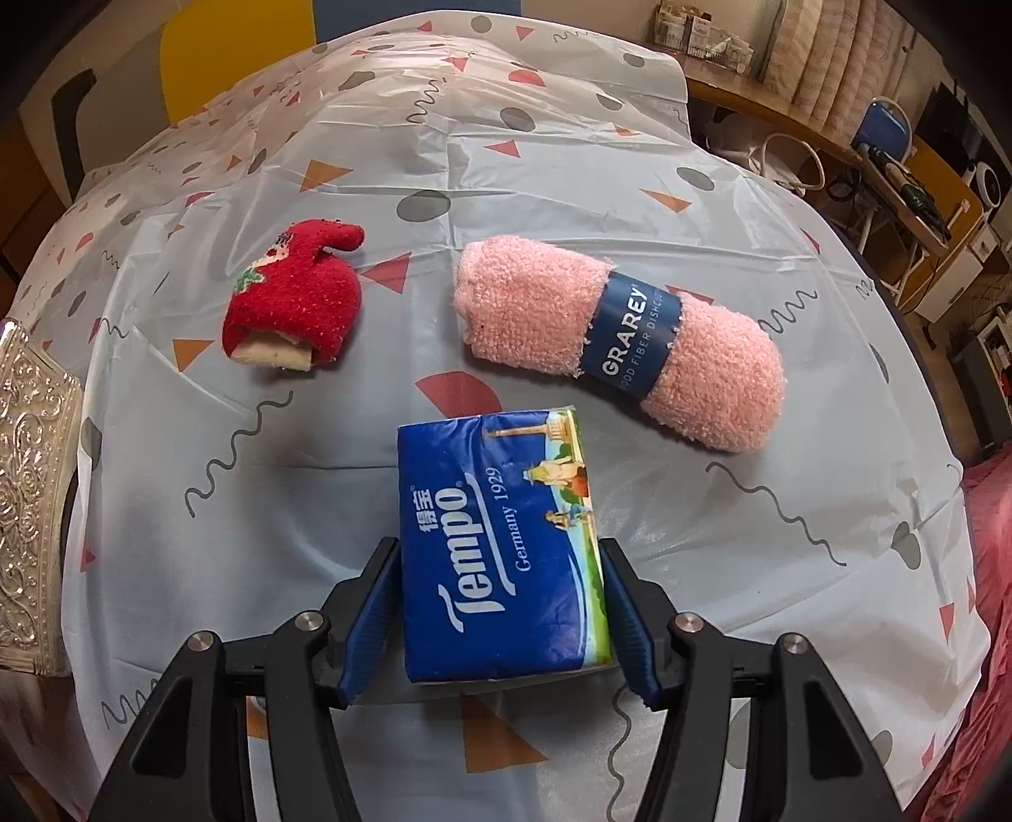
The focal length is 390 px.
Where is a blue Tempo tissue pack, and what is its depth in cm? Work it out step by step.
Pixel: (499, 543)
Edges: (401, 558), (596, 536)
Size in the image = sqrt((596 - 401)^2 + (558 - 536)^2) = 196 px
True size: about 5.1 cm
Distance = focal length * true size / size in the image = 390 * 5.1 / 196 = 10.1 cm
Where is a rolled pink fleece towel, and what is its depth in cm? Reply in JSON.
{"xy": [538, 310], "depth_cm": 11.6}
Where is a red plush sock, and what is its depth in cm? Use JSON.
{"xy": [296, 303], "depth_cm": 11.0}
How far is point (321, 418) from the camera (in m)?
0.137
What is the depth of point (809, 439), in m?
0.133
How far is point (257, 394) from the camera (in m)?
0.142
